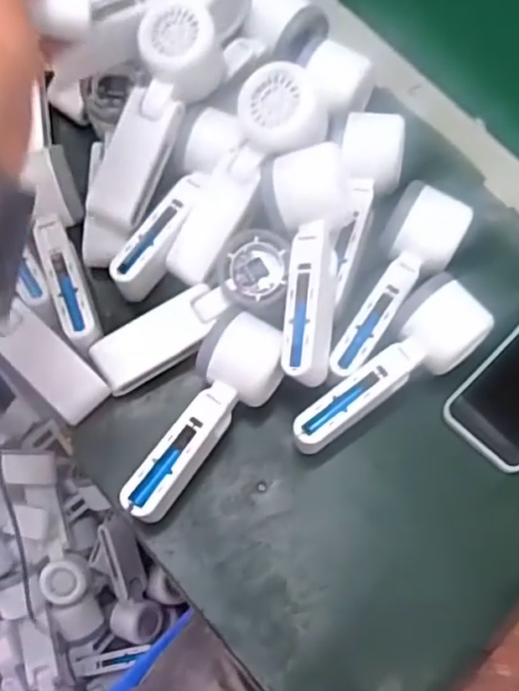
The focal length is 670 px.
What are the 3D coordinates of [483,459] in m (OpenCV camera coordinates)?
(0.163, 0.084, 0.481)

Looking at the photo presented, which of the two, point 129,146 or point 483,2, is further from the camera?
point 483,2

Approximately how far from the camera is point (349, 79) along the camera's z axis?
0.562 m

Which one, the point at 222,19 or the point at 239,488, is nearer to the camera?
the point at 239,488

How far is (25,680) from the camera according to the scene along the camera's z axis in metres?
0.750

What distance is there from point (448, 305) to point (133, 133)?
0.268 metres

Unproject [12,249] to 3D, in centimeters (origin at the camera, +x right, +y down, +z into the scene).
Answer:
(-12.5, -4.7, 35.5)

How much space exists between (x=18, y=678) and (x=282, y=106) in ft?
2.253

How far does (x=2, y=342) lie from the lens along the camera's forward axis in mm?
496

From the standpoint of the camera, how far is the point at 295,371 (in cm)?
46.0

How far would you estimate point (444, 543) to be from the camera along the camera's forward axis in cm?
46.3

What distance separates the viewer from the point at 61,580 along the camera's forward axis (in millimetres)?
771

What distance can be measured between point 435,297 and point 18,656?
0.626 meters

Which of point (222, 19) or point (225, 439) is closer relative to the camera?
point (225, 439)

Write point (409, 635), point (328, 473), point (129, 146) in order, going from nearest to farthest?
point (409, 635) < point (328, 473) < point (129, 146)

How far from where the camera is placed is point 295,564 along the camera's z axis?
459 millimetres

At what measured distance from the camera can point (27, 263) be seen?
512 mm

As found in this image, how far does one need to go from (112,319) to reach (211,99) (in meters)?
0.194

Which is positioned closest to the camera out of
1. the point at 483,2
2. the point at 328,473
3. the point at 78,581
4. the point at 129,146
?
the point at 328,473

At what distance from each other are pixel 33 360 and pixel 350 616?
0.292 m

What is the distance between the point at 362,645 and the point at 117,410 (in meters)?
0.246

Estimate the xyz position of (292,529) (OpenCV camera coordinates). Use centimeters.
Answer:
(2.4, 13.3, 47.0)

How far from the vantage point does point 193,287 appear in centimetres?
52.3
